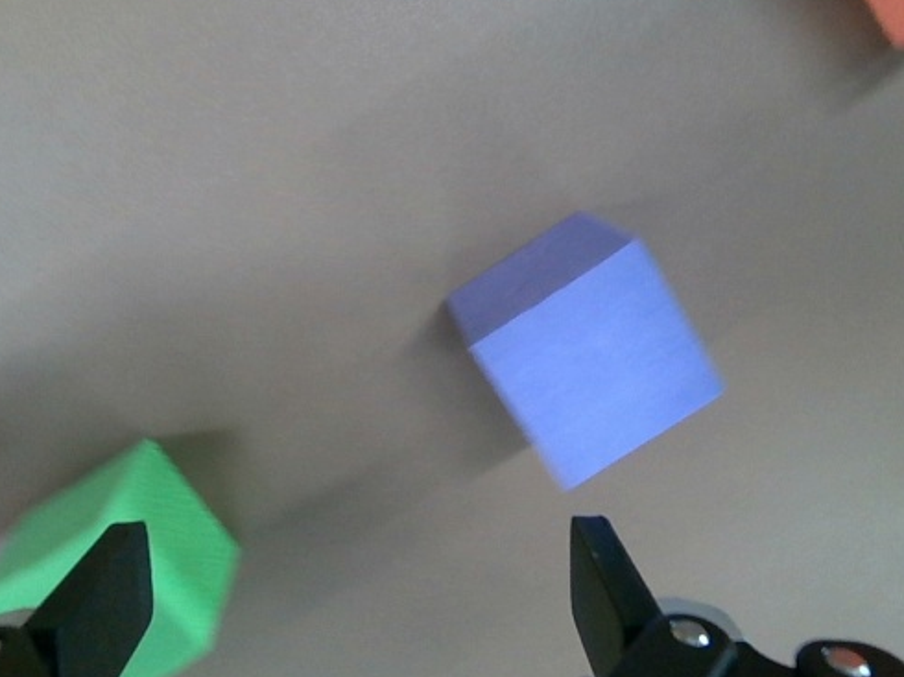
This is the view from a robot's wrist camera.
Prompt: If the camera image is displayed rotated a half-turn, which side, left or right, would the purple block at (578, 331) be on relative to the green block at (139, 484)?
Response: left

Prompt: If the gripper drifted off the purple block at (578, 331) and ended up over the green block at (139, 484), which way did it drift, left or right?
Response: left

